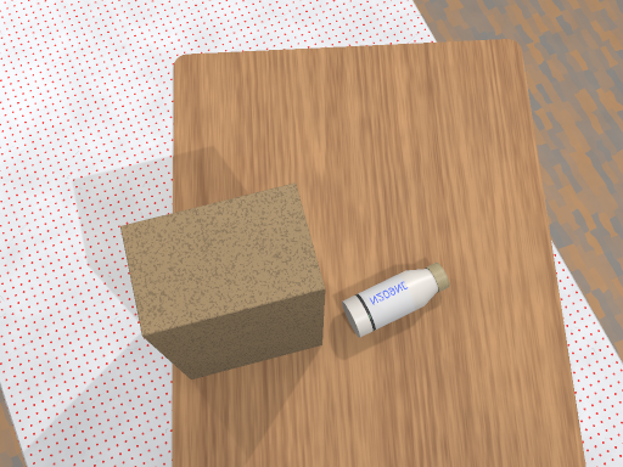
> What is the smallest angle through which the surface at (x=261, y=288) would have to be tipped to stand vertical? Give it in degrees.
90
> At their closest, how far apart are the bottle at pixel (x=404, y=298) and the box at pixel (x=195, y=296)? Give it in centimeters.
3.1
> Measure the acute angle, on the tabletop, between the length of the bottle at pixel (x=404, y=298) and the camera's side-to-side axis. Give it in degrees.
26
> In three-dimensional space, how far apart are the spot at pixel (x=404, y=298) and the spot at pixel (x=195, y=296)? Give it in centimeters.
28.3
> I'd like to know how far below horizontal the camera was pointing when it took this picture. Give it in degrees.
72
